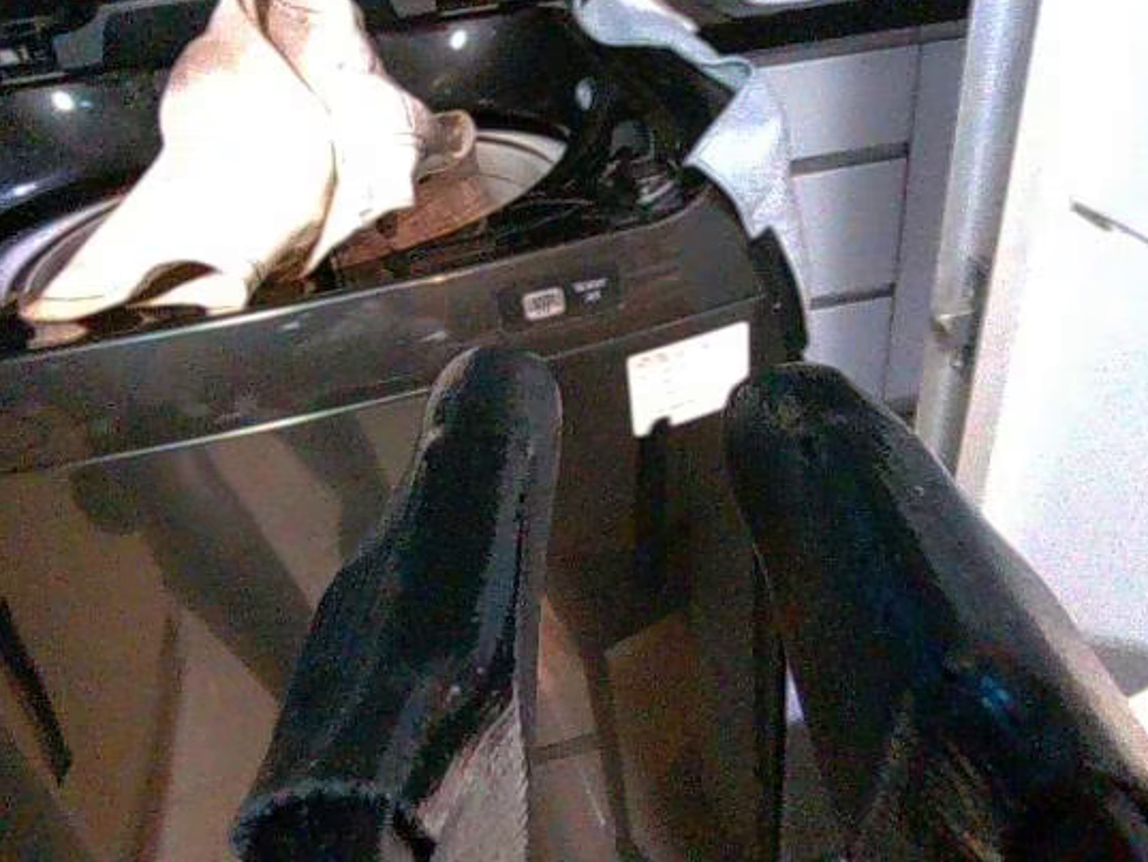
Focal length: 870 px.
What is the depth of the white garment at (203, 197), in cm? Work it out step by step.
Real size ≈ 19.5 cm
Edge pixels: (74, 320), (368, 40)
Apparent size = √((368 − 74)² + (320 − 40)²) = 406 px
Distance = focal length × real size / apparent size = 870 × 19.5 / 406 = 41.8 cm
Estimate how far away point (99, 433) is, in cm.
37.4
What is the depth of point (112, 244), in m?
0.43
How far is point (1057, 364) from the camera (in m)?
0.34
